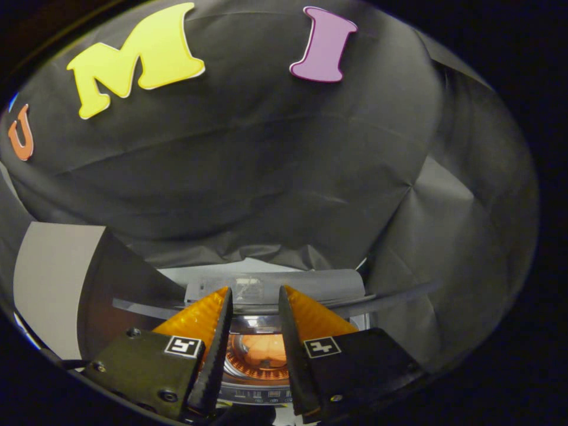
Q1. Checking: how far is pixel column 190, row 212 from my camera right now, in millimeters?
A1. Estimated at 666 millimeters.

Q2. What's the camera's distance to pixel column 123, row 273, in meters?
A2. Pixel column 123, row 273 sits about 0.187 meters away.

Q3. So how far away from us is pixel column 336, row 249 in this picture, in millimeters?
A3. About 838 millimeters.

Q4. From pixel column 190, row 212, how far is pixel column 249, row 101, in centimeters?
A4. It comes to 50.9 centimeters.

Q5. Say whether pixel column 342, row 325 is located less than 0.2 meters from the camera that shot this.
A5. yep

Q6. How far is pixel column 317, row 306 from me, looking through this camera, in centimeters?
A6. Looks like 11.6 centimeters.

